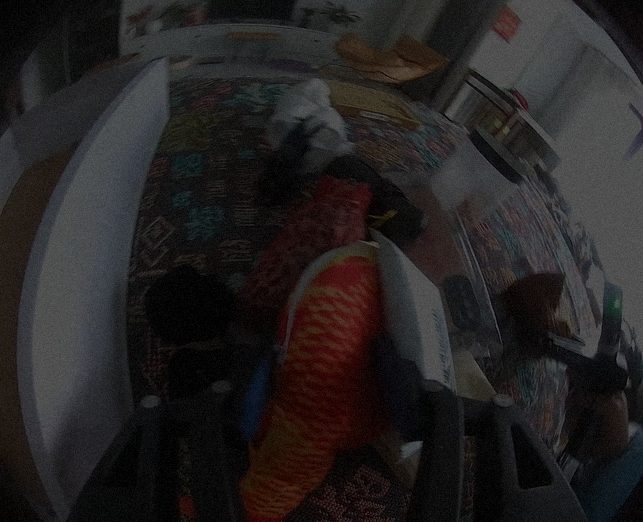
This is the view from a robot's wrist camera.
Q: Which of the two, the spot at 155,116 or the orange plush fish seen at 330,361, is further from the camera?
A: The spot at 155,116
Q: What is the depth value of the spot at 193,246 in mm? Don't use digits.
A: One hundred eighty-one millimetres
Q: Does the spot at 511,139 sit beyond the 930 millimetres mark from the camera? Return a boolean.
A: True
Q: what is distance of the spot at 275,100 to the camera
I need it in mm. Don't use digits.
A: Three hundred twenty-three millimetres
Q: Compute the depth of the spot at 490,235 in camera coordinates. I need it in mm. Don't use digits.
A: Three hundred thirteen millimetres
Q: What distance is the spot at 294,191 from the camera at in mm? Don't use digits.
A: Two hundred twenty millimetres
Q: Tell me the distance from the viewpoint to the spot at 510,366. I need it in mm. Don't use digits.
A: Two hundred nineteen millimetres
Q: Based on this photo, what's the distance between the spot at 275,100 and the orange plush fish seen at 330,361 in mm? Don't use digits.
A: Four hundred two millimetres
